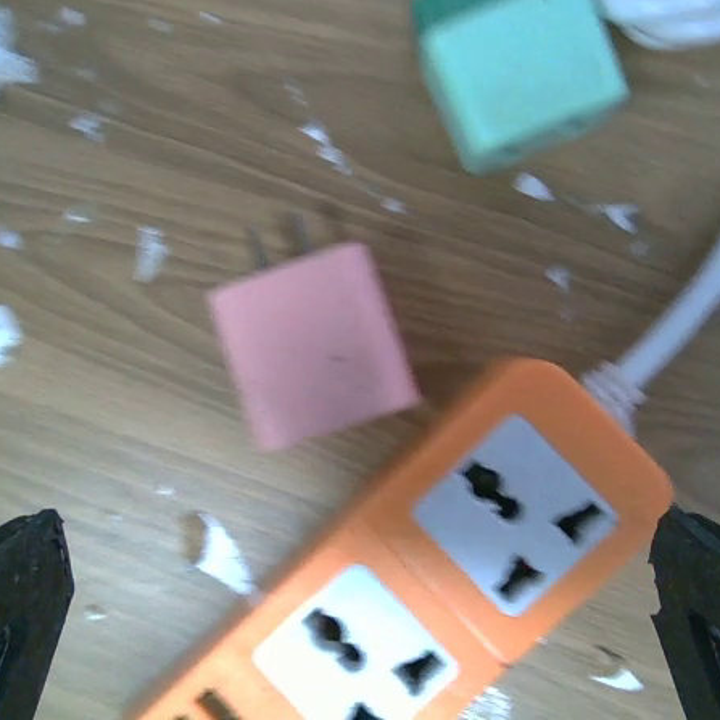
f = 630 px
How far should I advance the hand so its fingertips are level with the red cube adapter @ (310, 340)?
6.3 cm
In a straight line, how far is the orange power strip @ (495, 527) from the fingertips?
5.5 cm
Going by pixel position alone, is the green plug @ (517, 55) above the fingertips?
Yes
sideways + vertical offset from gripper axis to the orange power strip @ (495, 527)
Right: 3.1 cm / down: 2.9 cm
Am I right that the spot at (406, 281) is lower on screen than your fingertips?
No
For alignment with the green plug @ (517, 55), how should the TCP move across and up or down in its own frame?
Right: 3.8 cm / up: 6.6 cm
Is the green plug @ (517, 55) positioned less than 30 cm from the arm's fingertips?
Yes
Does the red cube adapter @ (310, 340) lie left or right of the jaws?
Left
